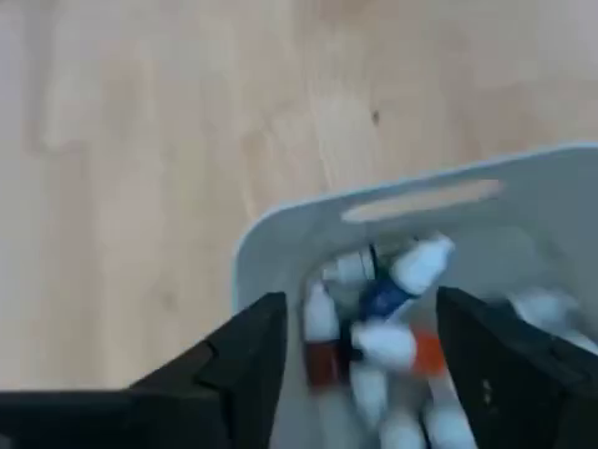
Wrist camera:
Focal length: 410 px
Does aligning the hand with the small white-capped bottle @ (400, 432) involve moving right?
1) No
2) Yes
2)

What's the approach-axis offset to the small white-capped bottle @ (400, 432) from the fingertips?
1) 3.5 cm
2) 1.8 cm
1)

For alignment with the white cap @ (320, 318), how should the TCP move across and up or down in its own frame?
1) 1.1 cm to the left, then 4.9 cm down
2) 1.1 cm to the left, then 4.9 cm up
1)

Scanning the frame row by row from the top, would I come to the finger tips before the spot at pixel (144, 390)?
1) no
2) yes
2)

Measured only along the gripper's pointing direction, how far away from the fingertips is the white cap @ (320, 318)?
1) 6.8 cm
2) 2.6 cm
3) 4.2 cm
1)

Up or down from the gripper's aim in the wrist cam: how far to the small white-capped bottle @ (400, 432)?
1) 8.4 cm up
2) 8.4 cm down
2)

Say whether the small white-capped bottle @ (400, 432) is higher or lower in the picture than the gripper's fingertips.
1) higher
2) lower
2)

